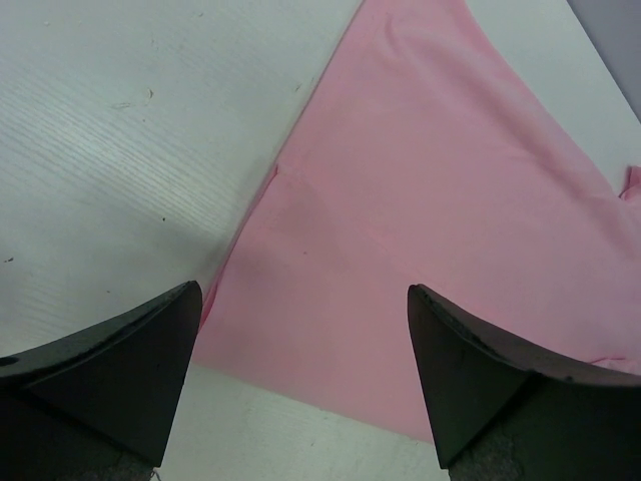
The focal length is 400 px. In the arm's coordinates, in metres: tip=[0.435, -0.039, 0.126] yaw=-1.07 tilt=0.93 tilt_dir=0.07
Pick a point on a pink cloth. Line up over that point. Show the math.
Pink cloth: at (428, 172)
Where the gripper would land: (227, 261)
Error right in the picture ≈ 0.159 m
Error up in the picture ≈ 0.063 m
Picture right, in the arm's axes = (cos(yaw), sin(yaw)) = (cos(-1.07), sin(-1.07)) = (0.480, -0.877)
Picture up, in the arm's axes = (-sin(yaw), cos(yaw)) = (0.877, 0.480)
Move = error right × picture right + error up × picture up = 0.159 × (0.480, -0.877) + 0.063 × (0.877, 0.480) = (0.132, -0.109) m
Target = tip + move = (0.435, -0.039) + (0.132, -0.109) = (0.567, -0.148) m
Length of the move = √(0.132² + (-0.109)²) = 0.171 m
Lined up before moving (within 0.02 m)? 0.171 ≥ 0.02, so no
